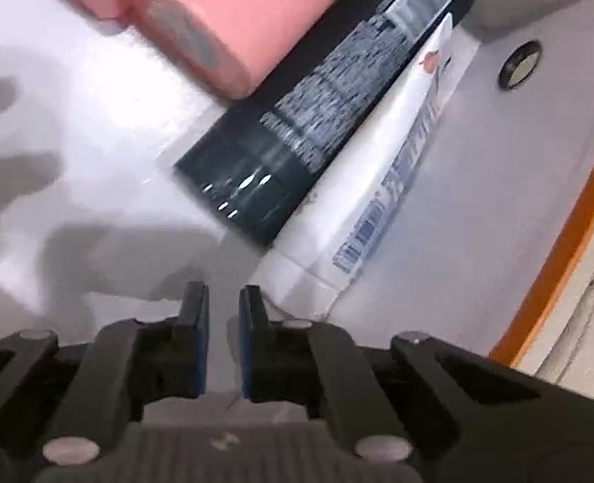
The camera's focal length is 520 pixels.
d(point 231,273, the round metal eyelet seen at 521,66) - 5 inches
distance point 42,283 to point 380,72 - 6 inches
true distance point 512,57 to point 200,72 - 5 inches
point 231,273 depth estimate - 8 inches
the round metal eyelet seen at 521,66 z-depth - 7 inches
depth difference (point 576,357 farther than point 540,49) - 3 inches
point-to-point distance point 540,49–point 576,357 - 6 inches
